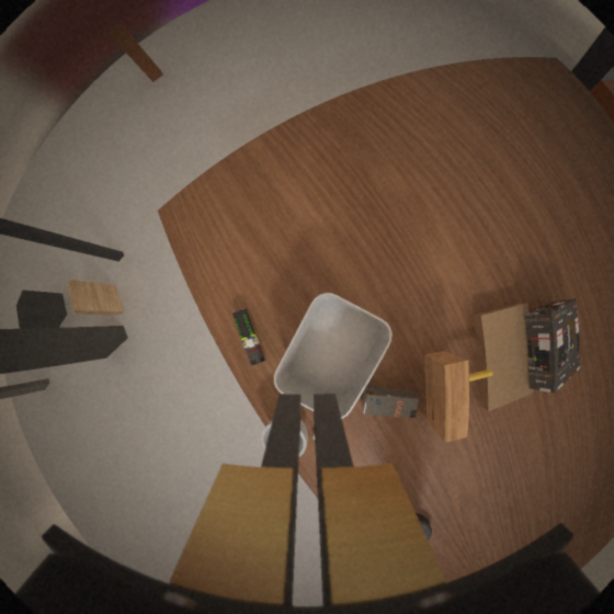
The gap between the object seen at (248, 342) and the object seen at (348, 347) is 1.1 in.
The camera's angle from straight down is 8°.
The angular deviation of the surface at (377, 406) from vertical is 90°.
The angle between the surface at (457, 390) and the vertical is 90°.
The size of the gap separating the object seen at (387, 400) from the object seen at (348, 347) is 0.5 in.
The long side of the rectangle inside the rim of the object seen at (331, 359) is 3.8 in.
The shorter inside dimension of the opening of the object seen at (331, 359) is 2.9 in.
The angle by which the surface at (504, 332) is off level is 0°.
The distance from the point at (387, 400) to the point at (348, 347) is 2.9 in.
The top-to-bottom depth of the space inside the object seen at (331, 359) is 2.7 in.
